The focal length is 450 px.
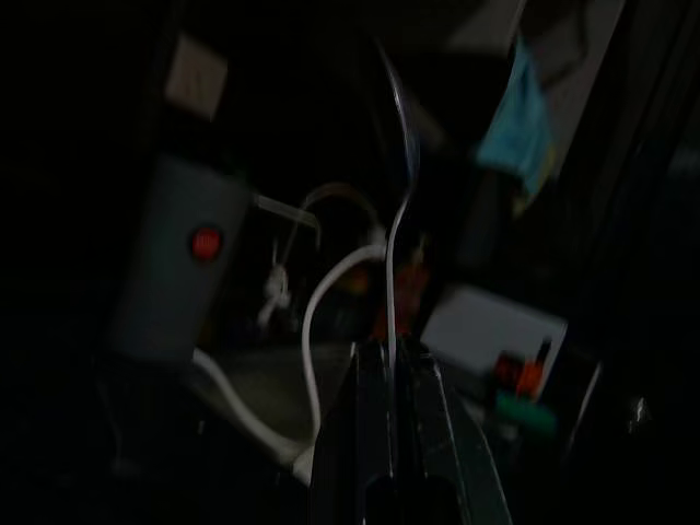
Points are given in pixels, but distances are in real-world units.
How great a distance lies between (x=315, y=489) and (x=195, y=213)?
0.46m

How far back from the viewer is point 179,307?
51.4cm

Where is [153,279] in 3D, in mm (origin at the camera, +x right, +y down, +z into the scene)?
(-220, 21, 494)

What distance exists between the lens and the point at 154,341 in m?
0.51

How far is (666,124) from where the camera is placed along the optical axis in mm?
986

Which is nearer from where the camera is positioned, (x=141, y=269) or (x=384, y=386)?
(x=384, y=386)

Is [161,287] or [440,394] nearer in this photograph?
[440,394]

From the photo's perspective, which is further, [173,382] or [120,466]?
[173,382]

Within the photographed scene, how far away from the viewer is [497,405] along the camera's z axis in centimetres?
84.2

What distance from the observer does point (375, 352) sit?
98 mm

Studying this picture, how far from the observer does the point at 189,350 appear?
0.55m

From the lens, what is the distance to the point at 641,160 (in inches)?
39.59

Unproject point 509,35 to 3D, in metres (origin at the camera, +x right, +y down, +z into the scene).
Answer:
(0.207, -0.296, 0.584)

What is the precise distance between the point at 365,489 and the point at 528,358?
3.332 ft

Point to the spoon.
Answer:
(392, 263)

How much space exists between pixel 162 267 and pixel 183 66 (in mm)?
266

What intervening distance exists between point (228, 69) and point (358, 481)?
2.089ft

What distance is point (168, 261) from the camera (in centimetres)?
49.4
